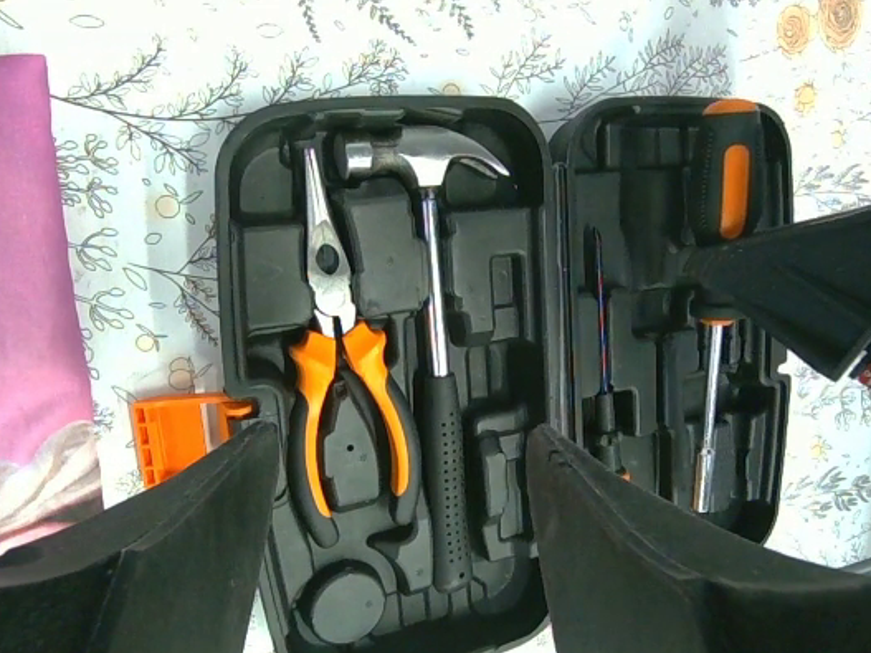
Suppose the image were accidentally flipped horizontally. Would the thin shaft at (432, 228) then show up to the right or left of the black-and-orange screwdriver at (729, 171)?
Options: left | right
right
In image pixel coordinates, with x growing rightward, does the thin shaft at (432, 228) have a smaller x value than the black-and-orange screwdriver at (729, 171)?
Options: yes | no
yes
